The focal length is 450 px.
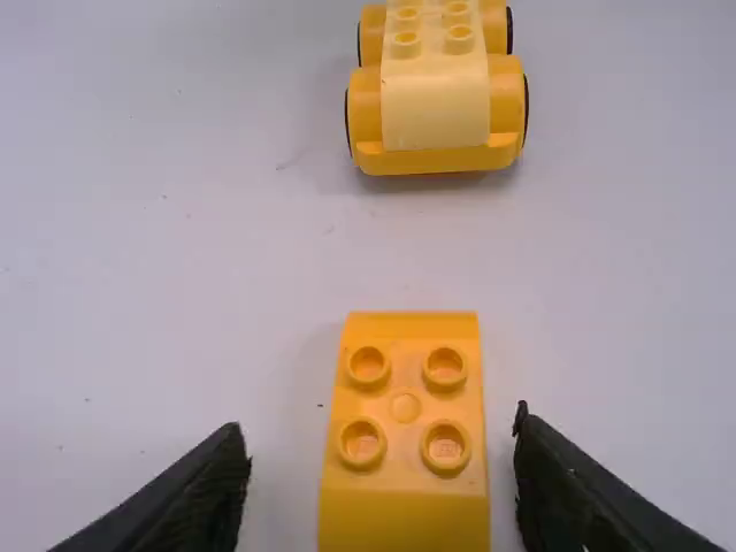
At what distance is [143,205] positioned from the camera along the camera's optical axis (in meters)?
0.170

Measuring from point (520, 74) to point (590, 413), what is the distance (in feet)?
0.328

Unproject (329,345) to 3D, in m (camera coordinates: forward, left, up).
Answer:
(0.126, 0.014, -0.018)

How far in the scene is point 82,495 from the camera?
10.9cm

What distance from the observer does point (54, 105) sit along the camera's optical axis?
0.221 meters

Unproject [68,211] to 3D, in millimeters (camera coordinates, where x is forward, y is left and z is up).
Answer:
(173, 120, 27)

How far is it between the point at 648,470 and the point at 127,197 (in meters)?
0.190

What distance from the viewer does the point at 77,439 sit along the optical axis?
117 millimetres

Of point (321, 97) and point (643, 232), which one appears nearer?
point (643, 232)

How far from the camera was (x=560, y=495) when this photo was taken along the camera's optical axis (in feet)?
0.235

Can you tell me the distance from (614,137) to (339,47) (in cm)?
13.7

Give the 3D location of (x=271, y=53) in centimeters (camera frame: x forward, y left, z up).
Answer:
(22.7, 5.4, 11.6)

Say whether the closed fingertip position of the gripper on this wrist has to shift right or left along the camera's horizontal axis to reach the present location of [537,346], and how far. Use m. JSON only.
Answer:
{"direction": "right", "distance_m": 0.042}

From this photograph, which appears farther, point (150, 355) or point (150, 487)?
point (150, 355)

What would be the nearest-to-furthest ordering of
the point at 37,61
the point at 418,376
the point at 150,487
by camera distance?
the point at 150,487
the point at 418,376
the point at 37,61

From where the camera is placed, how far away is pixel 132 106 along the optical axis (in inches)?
8.36

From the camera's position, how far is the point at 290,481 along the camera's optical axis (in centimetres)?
10.6

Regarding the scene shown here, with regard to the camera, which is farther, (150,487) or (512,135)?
(512,135)

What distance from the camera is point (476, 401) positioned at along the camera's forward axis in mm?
90

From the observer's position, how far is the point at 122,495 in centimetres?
10.8

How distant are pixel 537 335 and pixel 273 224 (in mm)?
93

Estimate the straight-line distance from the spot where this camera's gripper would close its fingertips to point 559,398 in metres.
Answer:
0.047

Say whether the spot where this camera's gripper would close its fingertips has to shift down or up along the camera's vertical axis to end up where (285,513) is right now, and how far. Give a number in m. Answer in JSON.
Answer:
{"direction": "down", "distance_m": 0.019}

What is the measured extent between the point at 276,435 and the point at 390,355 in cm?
3.9

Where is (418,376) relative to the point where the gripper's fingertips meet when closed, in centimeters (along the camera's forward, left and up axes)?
(0.1, -0.8, 1.4)

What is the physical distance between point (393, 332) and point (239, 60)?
0.624 ft

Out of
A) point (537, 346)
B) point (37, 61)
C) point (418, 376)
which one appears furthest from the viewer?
point (37, 61)
